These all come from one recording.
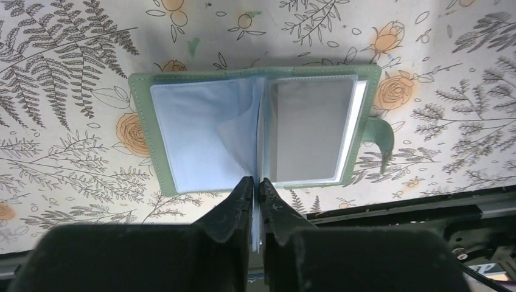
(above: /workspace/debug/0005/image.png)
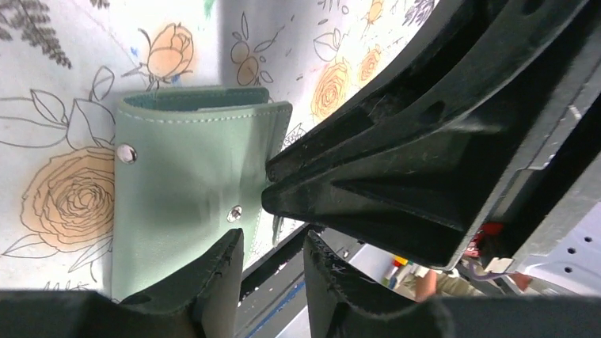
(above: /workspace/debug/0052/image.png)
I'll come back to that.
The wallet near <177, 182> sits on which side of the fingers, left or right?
Left
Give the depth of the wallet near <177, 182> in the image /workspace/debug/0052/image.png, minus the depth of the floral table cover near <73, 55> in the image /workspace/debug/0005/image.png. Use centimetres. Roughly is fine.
-4 cm
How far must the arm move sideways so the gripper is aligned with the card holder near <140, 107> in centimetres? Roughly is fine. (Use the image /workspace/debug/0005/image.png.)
Left: 8 cm
